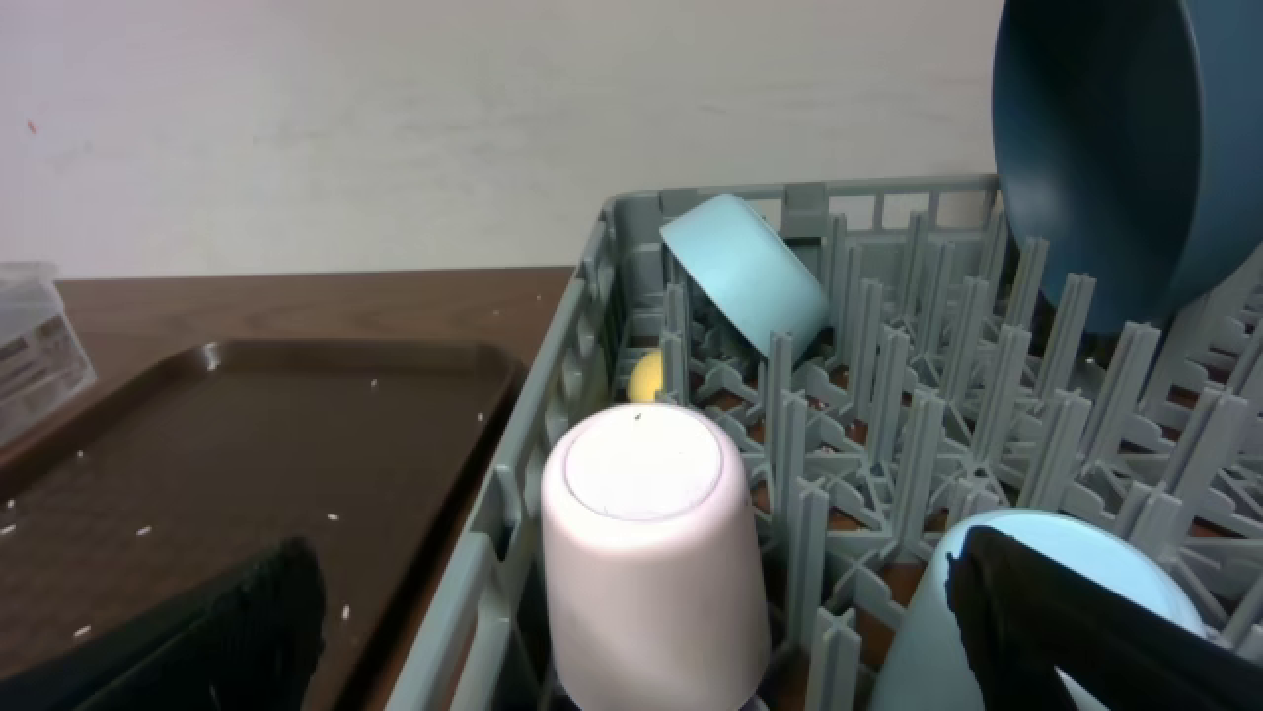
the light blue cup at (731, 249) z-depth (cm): 35.1
